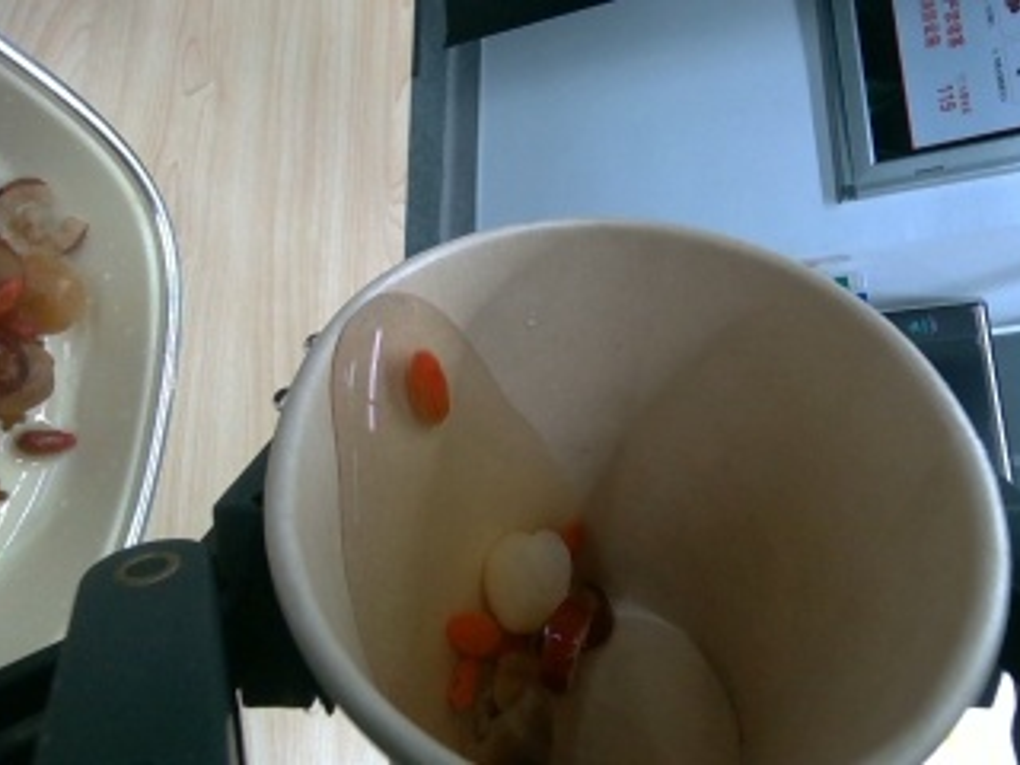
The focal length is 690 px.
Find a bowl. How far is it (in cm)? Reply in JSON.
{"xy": [702, 412], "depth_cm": 11.3}
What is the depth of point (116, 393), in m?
0.169
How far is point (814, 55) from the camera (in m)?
1.435
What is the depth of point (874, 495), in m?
0.085
